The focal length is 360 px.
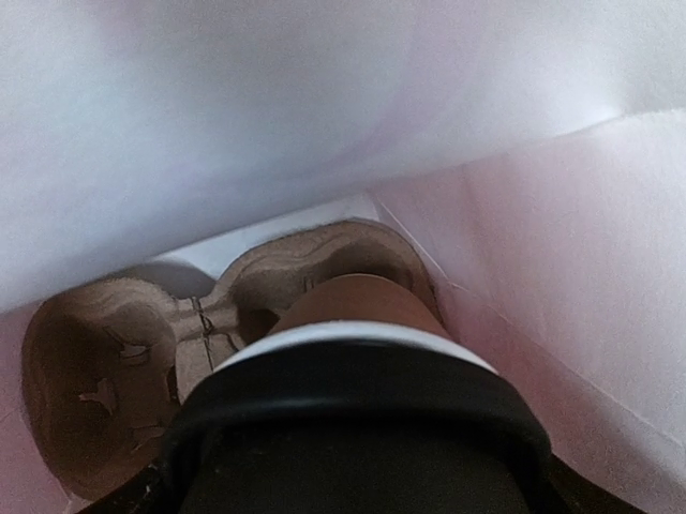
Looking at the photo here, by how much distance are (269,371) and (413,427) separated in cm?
2.5

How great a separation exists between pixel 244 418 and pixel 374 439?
0.069 feet

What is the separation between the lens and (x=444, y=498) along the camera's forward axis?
44 mm

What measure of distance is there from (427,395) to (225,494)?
0.04m

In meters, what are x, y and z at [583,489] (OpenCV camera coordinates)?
(0.049, 0.049, 0.053)

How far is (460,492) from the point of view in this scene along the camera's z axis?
0.04 metres

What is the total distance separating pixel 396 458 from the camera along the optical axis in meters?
0.05

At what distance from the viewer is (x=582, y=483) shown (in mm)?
54

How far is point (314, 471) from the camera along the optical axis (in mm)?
46

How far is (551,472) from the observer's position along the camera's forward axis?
2.45 inches

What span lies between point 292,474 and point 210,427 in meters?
0.02

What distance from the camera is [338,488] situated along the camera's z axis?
4.3 centimetres

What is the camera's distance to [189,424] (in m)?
0.06

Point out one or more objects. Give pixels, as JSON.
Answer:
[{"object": "cardboard carrier", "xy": [97, 375]}, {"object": "coffee", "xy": [359, 305]}]

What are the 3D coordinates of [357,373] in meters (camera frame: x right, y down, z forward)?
(0.002, 0.019, 0.056)
